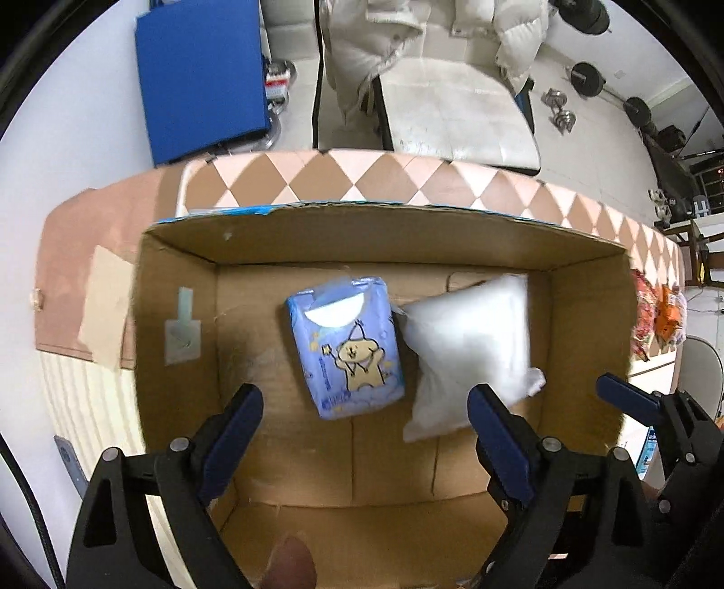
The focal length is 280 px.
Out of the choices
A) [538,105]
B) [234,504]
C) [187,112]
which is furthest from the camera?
[538,105]

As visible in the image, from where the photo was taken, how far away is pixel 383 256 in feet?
0.693

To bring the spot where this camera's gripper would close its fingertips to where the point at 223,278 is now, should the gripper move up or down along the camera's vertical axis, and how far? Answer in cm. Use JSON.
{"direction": "up", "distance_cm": 6.3}

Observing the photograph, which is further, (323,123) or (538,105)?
(538,105)

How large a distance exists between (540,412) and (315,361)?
25.1 centimetres

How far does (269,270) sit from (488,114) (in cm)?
81.9

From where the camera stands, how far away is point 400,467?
0.770 feet

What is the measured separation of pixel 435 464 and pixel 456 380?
10.7 centimetres

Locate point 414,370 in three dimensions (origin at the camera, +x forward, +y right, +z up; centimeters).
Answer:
(23.2, 4.8, -5.3)

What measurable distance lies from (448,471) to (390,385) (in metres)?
0.130

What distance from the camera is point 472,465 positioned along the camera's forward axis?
237 mm

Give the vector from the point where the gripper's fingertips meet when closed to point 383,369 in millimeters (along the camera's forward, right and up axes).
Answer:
(76, 19, -11)

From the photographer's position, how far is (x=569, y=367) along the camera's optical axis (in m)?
0.209

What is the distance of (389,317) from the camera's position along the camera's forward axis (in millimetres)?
207

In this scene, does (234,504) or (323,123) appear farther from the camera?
(323,123)

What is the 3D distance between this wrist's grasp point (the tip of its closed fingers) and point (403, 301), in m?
0.111

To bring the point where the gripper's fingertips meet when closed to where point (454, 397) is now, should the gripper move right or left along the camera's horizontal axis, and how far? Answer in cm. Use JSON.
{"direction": "right", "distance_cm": 7.5}

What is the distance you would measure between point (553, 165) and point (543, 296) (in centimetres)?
143.2

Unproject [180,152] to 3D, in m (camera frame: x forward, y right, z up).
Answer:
(0.508, -0.459, 0.406)

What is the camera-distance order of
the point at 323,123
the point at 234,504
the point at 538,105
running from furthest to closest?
1. the point at 538,105
2. the point at 323,123
3. the point at 234,504

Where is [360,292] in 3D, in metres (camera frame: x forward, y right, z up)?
(0.203, 0.001, 0.013)

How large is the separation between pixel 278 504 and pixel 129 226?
391 millimetres

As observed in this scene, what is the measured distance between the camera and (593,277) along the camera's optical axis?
17.9cm

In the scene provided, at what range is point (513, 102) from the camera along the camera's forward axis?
1.977ft

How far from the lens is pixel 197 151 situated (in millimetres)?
523

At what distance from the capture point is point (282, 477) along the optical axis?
0.746 feet

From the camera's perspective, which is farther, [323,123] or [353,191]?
[323,123]
